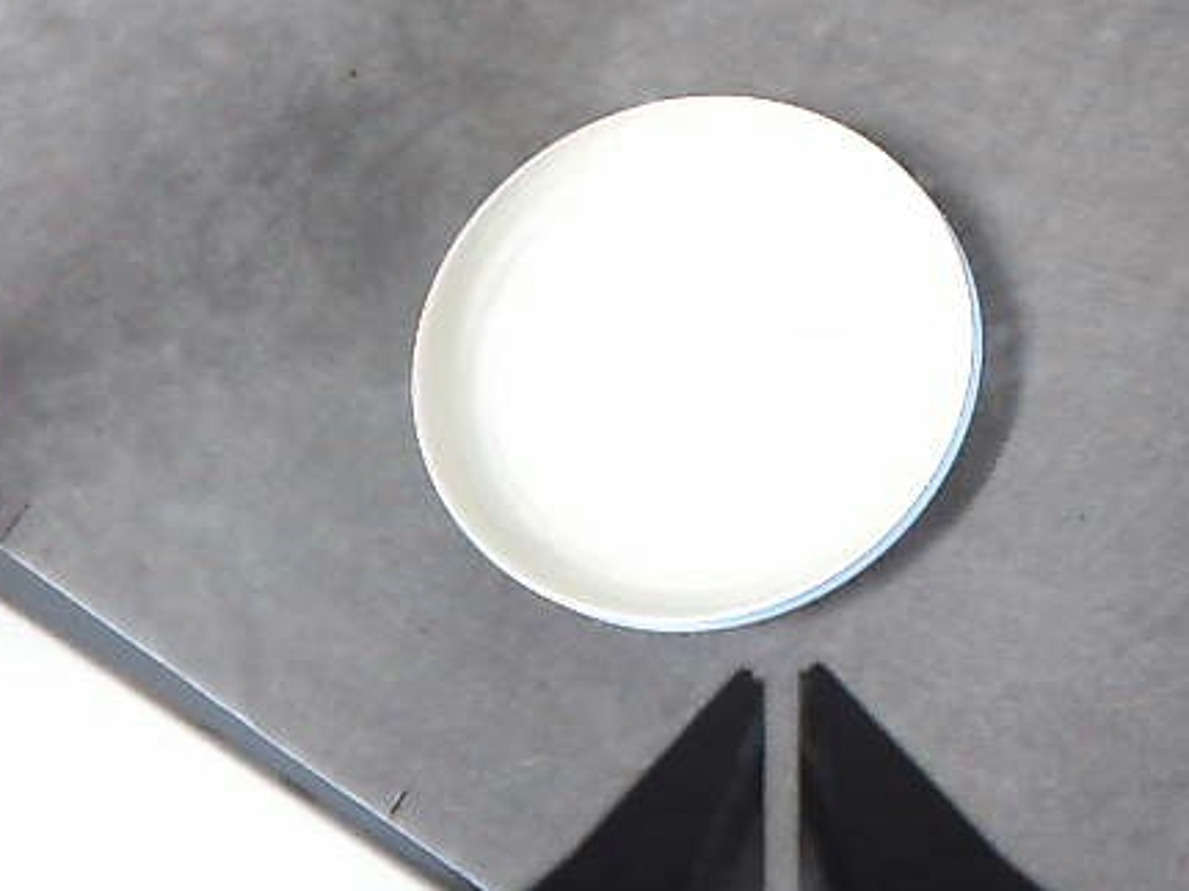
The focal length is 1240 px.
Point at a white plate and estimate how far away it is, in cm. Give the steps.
Pixel: (693, 359)
Opposite edges: (497, 564), (898, 163)
Size in the image = sqrt((898 - 497)^2 + (564 - 163)^2) = 567 px
Real size: about 20.3 cm
Distance from the camera = focal length * real size / size in the image = 1240 * 20.3 / 567 = 44.4 cm
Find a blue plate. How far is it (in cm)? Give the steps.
Pixel: (955, 420)
Opposite edges: (496, 564), (896, 164)
Size in the image = sqrt((896 - 496)^2 + (564 - 164)^2) = 566 px
Real size: about 20.3 cm
Distance from the camera = focal length * real size / size in the image = 1240 * 20.3 / 566 = 44.5 cm
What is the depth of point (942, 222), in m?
0.44
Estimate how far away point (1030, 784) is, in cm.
39.0
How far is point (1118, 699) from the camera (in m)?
0.39
